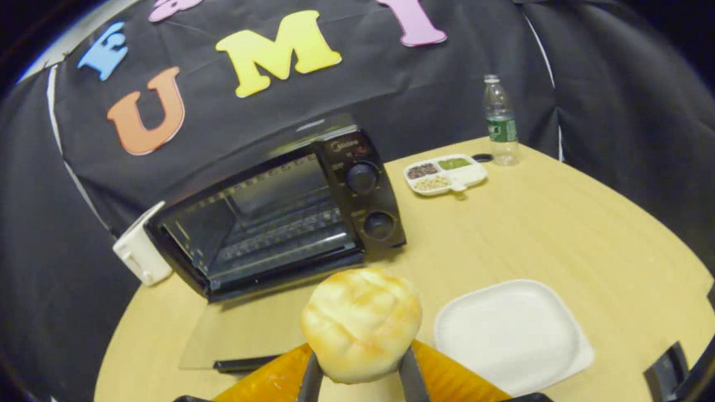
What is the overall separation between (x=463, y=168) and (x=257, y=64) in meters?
0.738

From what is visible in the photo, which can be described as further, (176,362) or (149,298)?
(149,298)

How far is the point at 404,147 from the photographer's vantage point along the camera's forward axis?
0.859 m

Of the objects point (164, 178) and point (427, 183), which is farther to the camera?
point (164, 178)

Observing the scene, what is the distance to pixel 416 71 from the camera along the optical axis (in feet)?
2.535

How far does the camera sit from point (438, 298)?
28.1cm

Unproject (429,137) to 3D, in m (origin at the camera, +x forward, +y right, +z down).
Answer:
(0.851, 0.238, -0.249)

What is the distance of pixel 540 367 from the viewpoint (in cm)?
14.9

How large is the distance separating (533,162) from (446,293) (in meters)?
0.427

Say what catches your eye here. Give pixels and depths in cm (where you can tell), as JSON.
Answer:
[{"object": "water bottle", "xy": [500, 122]}, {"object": "white plate", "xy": [513, 336], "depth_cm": 19.5}, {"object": "golden bread roll", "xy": [361, 323], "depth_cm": 11.4}, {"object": "divided snack tray", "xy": [445, 173], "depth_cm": 52.0}]

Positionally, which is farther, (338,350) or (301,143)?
(301,143)

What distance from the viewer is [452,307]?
0.254 metres

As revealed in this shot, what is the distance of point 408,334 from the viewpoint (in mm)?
115

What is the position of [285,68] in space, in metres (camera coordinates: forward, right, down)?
(0.750, -0.230, -0.508)

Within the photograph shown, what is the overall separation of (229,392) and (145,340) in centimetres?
52.3

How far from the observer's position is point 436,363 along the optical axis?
0.096 metres

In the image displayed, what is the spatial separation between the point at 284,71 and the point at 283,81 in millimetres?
45

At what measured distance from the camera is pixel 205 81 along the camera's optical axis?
70.5 centimetres
